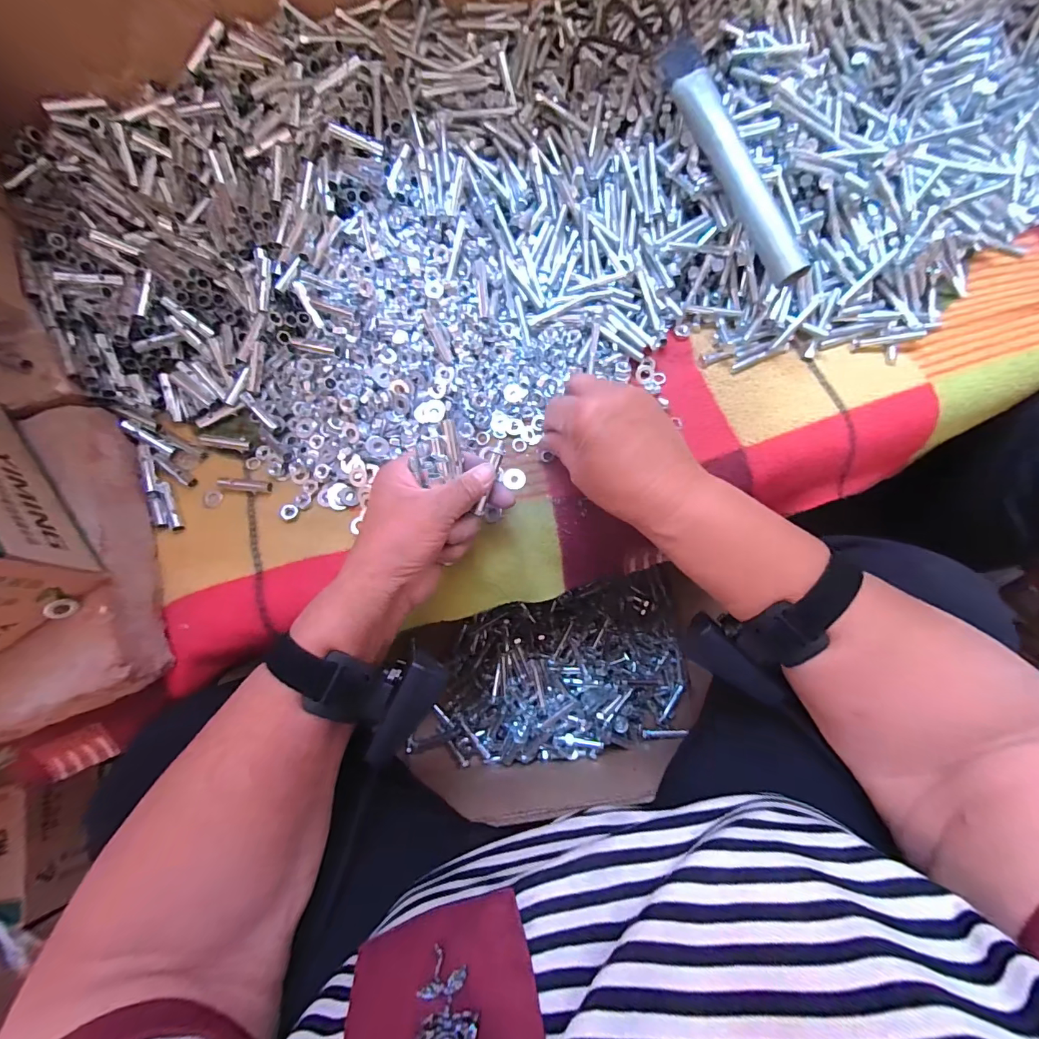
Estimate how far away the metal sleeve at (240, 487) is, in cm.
37.9
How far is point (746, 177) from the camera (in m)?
0.336
